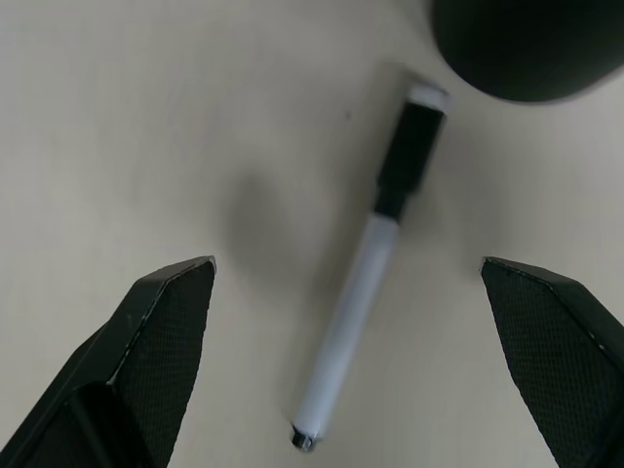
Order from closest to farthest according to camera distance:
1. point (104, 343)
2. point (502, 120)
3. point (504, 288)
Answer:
1. point (104, 343)
2. point (504, 288)
3. point (502, 120)

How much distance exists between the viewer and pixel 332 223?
0.386 ft

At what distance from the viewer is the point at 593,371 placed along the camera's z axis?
0.062 m

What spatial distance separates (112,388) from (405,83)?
0.109m

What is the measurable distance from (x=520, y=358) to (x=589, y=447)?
0.021 metres

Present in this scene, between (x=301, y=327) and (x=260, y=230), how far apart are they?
0.032 m

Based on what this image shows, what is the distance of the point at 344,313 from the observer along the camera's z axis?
11.5 cm

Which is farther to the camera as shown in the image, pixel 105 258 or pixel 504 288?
pixel 105 258

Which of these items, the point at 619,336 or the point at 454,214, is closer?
the point at 619,336

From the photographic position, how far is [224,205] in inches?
4.80

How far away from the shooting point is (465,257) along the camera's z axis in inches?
4.37

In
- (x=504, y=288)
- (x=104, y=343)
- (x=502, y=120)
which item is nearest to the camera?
(x=104, y=343)

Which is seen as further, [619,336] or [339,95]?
[339,95]

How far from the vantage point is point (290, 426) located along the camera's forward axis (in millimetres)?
113

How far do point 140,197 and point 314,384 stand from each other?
0.080 metres

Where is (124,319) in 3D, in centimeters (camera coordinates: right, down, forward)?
(-3.2, 1.4, 6.5)

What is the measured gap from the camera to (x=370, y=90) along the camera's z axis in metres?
0.118

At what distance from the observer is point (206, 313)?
9.3 cm

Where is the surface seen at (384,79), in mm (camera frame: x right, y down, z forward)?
(23, -49, 118)

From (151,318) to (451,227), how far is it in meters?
0.085

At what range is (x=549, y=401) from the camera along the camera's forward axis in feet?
0.238

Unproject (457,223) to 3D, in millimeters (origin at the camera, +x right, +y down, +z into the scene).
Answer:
(43, -4, 113)

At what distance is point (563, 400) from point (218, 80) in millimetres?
124
